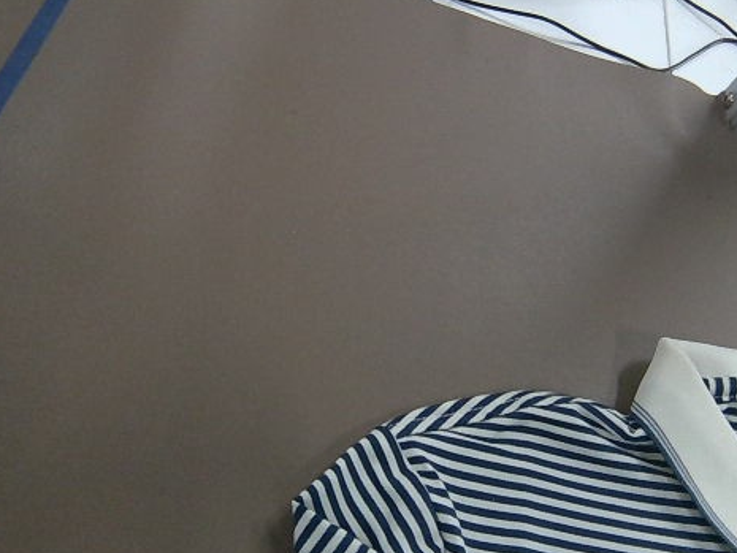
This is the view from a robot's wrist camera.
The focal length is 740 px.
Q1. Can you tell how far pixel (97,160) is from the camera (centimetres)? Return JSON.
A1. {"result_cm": 32.2}

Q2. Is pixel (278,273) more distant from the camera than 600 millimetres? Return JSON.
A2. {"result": false}

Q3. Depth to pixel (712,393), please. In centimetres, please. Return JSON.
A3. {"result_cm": 32.8}

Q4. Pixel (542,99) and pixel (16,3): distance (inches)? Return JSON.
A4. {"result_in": 10.6}

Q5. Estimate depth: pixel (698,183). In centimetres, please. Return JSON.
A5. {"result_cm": 40.7}

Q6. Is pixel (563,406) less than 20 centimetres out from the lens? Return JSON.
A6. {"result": false}

